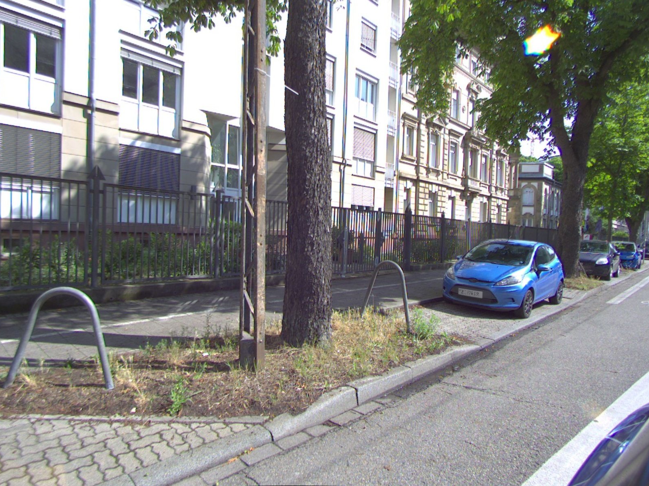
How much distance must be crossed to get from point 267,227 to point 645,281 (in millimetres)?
17564

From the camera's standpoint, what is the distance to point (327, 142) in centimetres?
467

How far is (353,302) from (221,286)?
2811mm

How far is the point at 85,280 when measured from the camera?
23.2 feet

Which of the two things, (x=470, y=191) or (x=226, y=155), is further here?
(x=470, y=191)

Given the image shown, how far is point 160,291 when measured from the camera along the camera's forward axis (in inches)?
291

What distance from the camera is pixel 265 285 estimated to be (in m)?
3.93

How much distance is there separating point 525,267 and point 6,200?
1284 centimetres

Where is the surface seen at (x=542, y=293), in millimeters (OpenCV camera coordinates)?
(4539, 1015, 8798)

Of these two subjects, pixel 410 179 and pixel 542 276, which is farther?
pixel 410 179

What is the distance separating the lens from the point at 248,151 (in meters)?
3.95

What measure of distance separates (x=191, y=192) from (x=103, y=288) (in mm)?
2445

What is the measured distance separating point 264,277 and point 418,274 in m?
10.1

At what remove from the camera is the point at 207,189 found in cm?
1516

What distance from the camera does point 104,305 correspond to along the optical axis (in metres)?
6.41

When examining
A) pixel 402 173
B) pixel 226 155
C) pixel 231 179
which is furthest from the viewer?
pixel 402 173

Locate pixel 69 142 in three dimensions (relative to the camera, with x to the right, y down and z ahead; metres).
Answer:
(-7.46, -2.84, 11.24)

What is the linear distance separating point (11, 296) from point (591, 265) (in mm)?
17846

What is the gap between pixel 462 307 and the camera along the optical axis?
28.5ft

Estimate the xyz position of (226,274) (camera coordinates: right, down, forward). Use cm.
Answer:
(-216, 67, 868)

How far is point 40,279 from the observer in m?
7.41

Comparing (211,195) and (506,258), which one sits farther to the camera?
(211,195)

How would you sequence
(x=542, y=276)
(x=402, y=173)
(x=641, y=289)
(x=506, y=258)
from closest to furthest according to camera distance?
(x=542, y=276)
(x=506, y=258)
(x=641, y=289)
(x=402, y=173)
